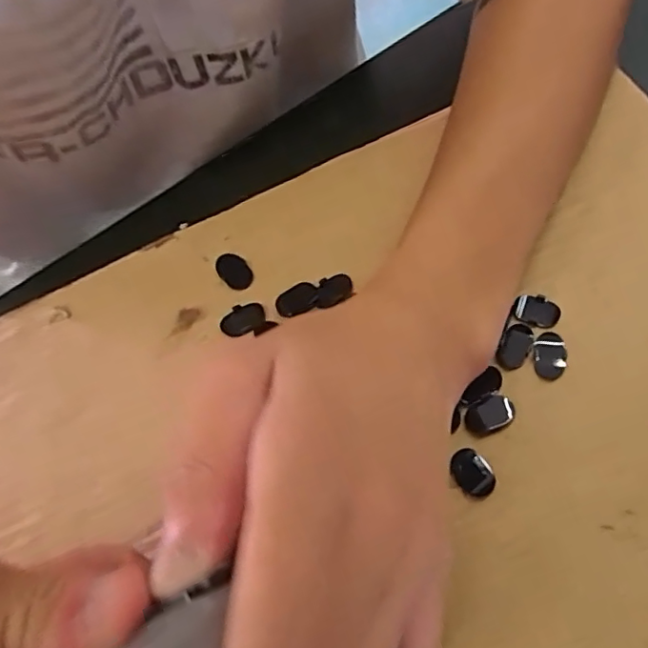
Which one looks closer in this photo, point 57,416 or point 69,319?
point 57,416

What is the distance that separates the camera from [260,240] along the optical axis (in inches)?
11.09

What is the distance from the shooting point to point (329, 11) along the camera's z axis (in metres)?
0.31

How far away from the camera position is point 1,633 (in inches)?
5.21

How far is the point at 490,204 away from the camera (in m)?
0.20

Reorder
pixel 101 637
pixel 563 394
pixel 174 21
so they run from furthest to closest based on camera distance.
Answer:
pixel 174 21 → pixel 563 394 → pixel 101 637

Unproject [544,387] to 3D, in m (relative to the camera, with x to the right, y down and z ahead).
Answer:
(0.094, 0.027, 0.213)

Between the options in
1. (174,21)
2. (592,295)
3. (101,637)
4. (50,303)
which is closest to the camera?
(101,637)

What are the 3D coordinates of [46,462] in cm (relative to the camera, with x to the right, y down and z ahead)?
(-10.6, 5.7, 23.9)

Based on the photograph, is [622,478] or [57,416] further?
[57,416]

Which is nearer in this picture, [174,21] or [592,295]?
[592,295]

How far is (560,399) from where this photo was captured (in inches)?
8.29

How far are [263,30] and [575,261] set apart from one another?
0.583 feet

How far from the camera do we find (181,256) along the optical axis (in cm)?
28.3

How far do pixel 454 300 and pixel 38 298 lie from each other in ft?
0.67

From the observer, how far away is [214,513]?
0.456 ft

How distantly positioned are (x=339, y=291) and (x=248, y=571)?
0.513ft

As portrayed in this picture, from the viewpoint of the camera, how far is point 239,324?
258mm

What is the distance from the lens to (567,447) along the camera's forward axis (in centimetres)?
20.1

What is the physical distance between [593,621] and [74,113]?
28.1 centimetres

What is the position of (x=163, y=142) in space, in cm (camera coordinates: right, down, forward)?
(-7.3, -8.7, 29.6)

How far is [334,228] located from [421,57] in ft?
0.41
